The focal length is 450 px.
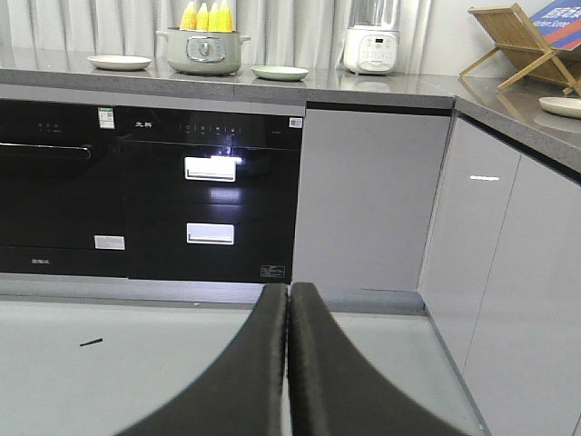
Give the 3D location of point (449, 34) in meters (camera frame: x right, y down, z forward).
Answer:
(0.681, -0.717, 1.931)

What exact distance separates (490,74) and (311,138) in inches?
40.64

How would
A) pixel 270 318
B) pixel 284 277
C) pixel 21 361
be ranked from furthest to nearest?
pixel 284 277 > pixel 21 361 > pixel 270 318

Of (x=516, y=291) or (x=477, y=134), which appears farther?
(x=477, y=134)

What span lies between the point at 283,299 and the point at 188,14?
1599 millimetres

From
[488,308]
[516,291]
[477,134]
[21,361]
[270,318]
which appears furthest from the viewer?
[21,361]

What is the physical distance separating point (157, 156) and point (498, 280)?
3.466ft

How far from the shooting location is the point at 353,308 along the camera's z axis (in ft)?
5.640

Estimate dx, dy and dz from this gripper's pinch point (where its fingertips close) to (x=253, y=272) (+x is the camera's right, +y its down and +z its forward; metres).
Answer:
(-0.131, 0.222, 1.529)

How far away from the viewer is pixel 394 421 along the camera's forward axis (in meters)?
0.061

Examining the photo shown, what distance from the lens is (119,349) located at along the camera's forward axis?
144.9cm

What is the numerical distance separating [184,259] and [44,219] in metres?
0.485

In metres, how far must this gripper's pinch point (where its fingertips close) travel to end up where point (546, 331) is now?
0.941

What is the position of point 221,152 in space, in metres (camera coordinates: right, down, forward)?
(-0.222, -0.167, 1.464)

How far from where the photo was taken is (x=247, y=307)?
5.557ft

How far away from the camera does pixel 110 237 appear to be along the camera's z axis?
5.171ft

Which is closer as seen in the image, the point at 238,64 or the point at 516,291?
the point at 516,291

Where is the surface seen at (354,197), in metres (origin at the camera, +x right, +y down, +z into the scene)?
(0.221, -0.020, 1.531)

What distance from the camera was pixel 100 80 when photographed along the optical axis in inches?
53.63

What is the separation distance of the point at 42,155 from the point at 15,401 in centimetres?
72.5

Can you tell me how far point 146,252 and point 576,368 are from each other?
1.300 metres

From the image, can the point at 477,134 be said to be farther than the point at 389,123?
No

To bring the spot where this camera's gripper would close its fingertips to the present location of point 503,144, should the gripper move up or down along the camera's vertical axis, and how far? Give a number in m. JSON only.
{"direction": "up", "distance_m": 0.172}

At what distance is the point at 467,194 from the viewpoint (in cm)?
128.9

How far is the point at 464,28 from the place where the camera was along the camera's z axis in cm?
192.2

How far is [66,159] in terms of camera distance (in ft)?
4.787

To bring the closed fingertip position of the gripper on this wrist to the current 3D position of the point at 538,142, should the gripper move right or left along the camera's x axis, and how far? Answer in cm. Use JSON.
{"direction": "right", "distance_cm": 51.5}
